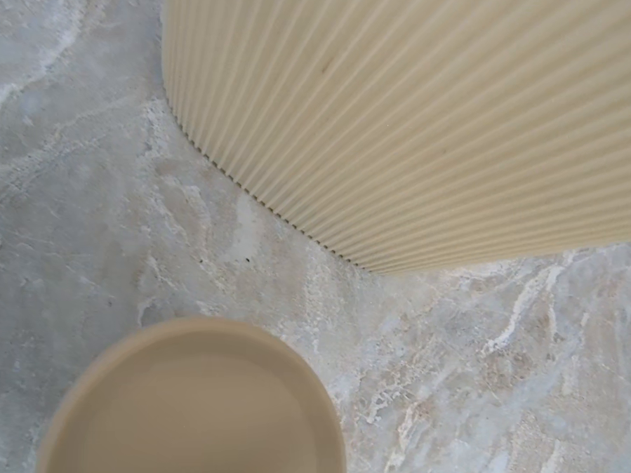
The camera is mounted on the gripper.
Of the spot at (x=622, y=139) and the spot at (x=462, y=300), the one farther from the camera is the spot at (x=462, y=300).
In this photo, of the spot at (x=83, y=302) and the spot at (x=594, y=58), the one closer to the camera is the spot at (x=594, y=58).
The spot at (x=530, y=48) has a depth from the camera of 4 inches.
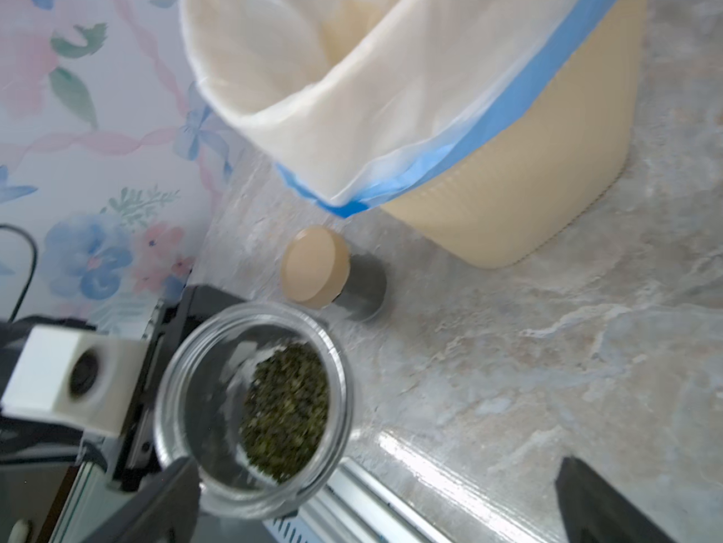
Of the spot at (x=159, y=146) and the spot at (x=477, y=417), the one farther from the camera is the spot at (x=159, y=146).
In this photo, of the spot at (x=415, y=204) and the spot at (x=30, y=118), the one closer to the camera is the spot at (x=415, y=204).
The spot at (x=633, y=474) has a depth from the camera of 11 inches.
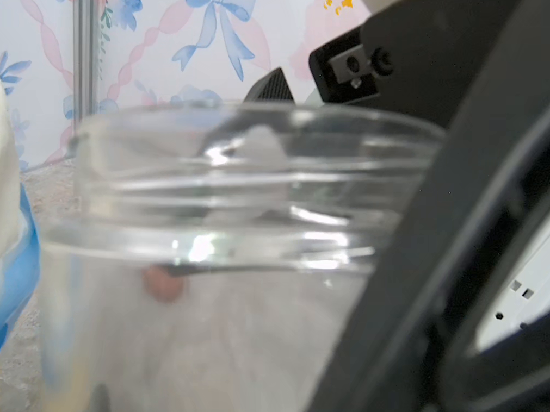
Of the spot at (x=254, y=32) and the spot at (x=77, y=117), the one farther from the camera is the spot at (x=77, y=117).
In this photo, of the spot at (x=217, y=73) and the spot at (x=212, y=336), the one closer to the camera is the spot at (x=212, y=336).
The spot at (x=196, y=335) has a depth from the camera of 3 inches.
